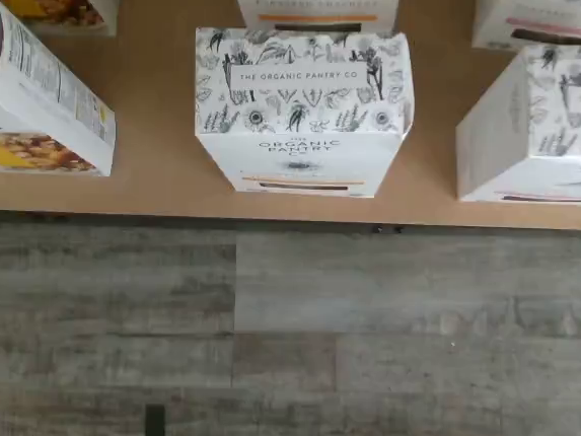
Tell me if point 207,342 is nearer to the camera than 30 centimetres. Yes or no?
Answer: No
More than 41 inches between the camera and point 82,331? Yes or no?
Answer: No
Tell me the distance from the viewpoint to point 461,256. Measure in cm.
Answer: About 58.2 centimetres
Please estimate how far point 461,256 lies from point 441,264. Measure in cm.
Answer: About 2.1 centimetres
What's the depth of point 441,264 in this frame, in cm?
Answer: About 58.2 centimetres
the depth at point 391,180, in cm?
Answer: About 52.4 centimetres
